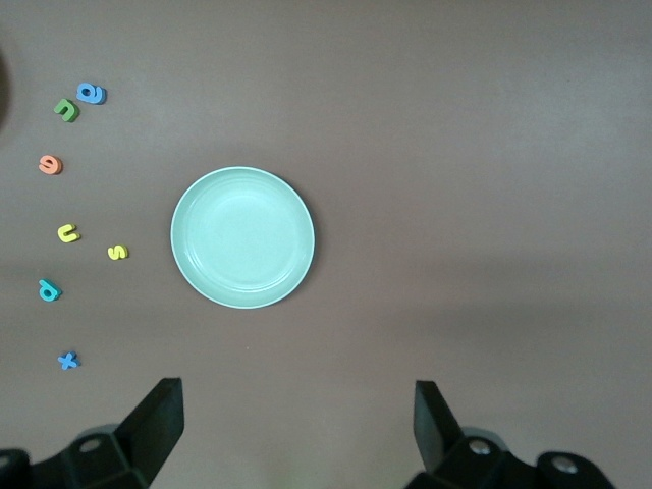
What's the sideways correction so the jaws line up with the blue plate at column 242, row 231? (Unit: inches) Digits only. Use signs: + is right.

-4.2

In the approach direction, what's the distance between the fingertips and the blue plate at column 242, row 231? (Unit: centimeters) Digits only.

40.7

